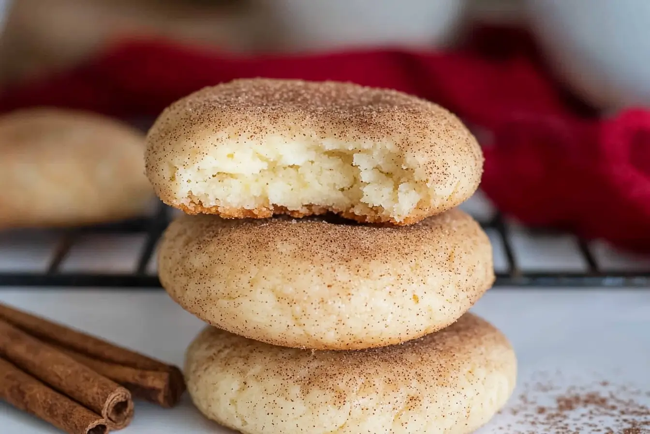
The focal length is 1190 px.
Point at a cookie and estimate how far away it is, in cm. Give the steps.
Pixel: (312, 151)
Endpoints: (148, 146), (481, 159)
Apparent size = √((481 − 148)² + (159 − 146)²) = 333 px
True size ≈ 7.1 cm
Depth = focal length × true size / apparent size = 1190 × 7.1 / 333 = 25.4 cm
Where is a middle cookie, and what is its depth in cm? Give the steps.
Pixel: (325, 277)
Endpoints: (158, 274), (491, 280)
Apparent size = √((491 − 158)² + (280 − 274)²) = 333 px
True size ≈ 6.8 cm
Depth = focal length × true size / apparent size = 1190 × 6.8 / 333 = 24.3 cm
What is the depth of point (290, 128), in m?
0.251
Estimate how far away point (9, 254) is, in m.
0.337
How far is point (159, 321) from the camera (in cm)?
30.1
